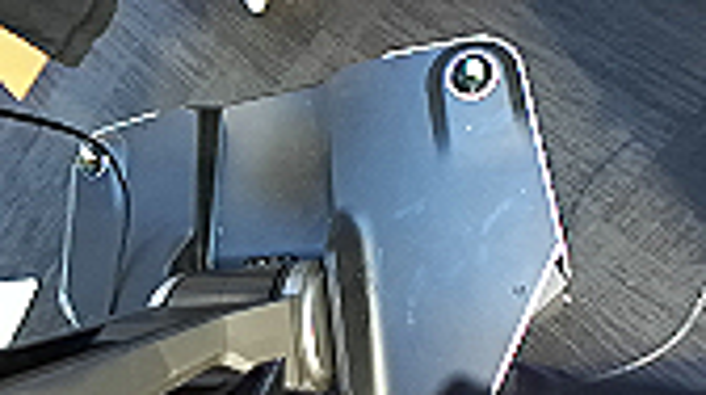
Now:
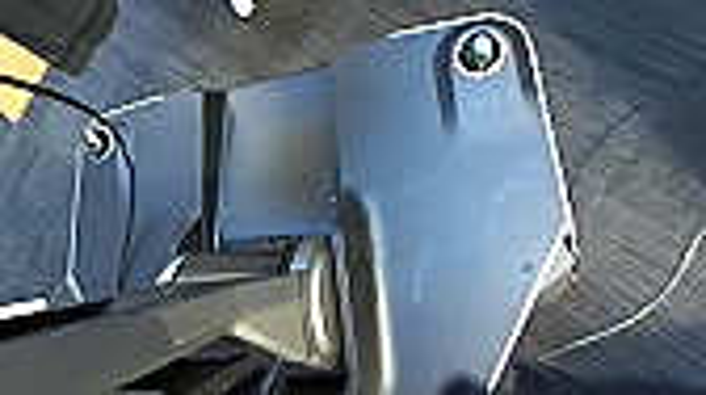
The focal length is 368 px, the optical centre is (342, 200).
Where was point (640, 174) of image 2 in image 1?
[637, 204]
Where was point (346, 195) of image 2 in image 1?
[339, 216]
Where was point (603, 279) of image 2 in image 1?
[590, 304]
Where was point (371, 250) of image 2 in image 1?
[363, 271]
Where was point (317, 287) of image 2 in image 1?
[308, 310]
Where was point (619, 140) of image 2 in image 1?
[619, 168]
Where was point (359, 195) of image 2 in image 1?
[352, 216]
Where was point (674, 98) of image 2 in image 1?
[676, 130]
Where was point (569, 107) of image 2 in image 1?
[573, 131]
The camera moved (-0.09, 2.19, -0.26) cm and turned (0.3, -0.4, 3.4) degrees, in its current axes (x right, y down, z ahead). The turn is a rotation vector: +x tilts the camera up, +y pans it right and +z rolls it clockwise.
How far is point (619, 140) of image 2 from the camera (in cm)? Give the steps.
Same point in image 1: (619, 168)
Lens distortion: small
Without the rotation = (619, 168) rotated by (-0.3, 0.4, -3.4) degrees = (621, 153)
Disparity in y = 153 - 140 = 13 px
Pixels from centre = 153 - 200 = -47 px
Depth = (focal length · move down - pixels from centre · move ahead) / disparity = (368 · 2.19 - (-47) · (-0.26)) / 13 = (805.92 - 12.22) / 13 = 793.7 / 13 = 61.1 cm
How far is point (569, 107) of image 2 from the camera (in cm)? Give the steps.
Same point in image 1: (573, 131)
Lens distortion: small
Without the rotation = (573, 131) rotated by (-0.3, 0.4, -3.4) degrees = (572, 119)
Disparity in y = 119 - 107 = 12 px
Pixels from centre = 119 - 200 = -81 px
Depth = (focal length · move down - pixels from centre · move ahead) / disparity = (368 · 2.19 - (-81) · (-0.26)) / 12 = (805.92 - 21.06) / 12 = 784.86 / 12 = 65.4 cm
